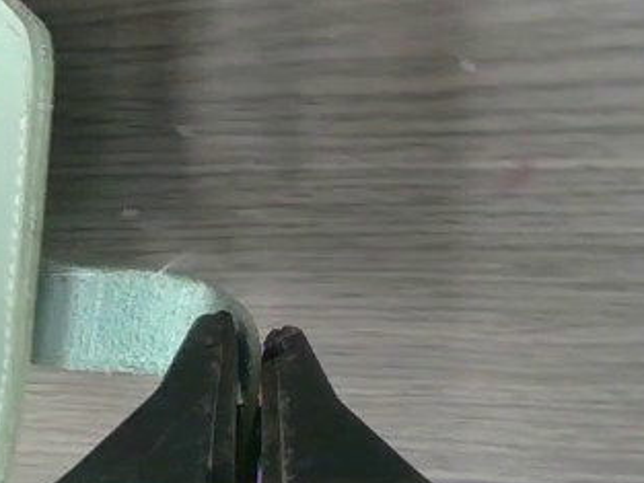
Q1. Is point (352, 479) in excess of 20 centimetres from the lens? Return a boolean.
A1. False

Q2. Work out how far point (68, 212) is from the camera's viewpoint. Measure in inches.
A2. 7.5 inches

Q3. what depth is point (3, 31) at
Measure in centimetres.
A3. 14.3 centimetres

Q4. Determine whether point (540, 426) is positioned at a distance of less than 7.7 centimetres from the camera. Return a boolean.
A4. False

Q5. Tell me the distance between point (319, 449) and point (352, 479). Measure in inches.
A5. 0.3 inches

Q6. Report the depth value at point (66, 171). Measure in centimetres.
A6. 18.7 centimetres

